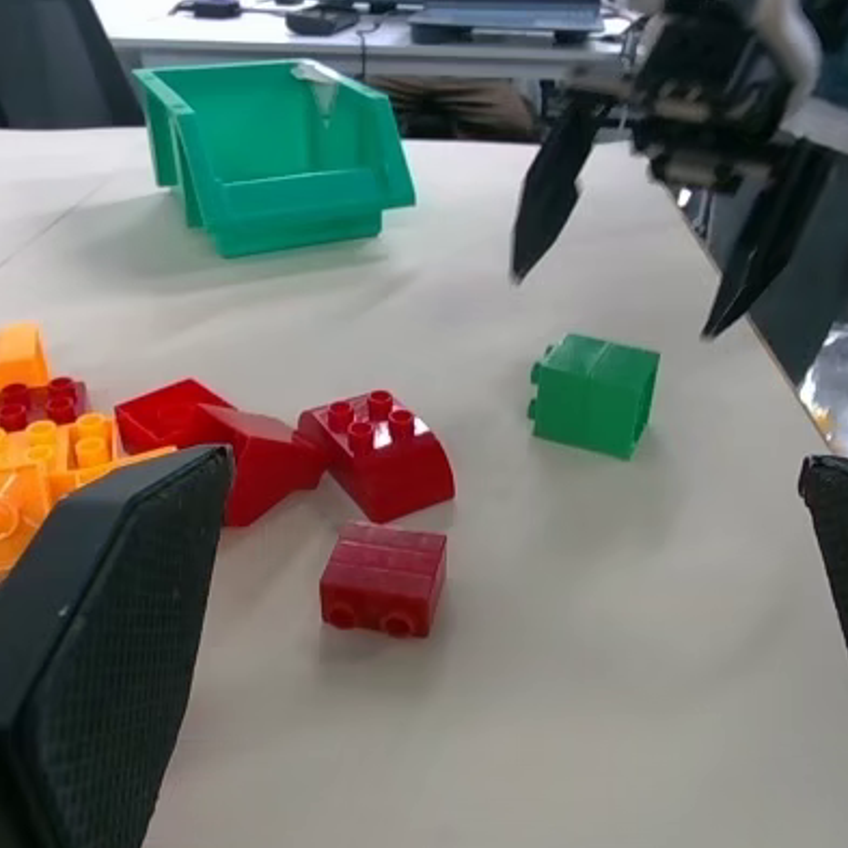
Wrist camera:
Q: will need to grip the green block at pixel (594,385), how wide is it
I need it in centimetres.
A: To grasp the green block at pixel (594,385), the gripper must open about 4.4 centimetres.
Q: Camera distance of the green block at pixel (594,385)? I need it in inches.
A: The camera is separated from the green block at pixel (594,385) by 12.0 inches.
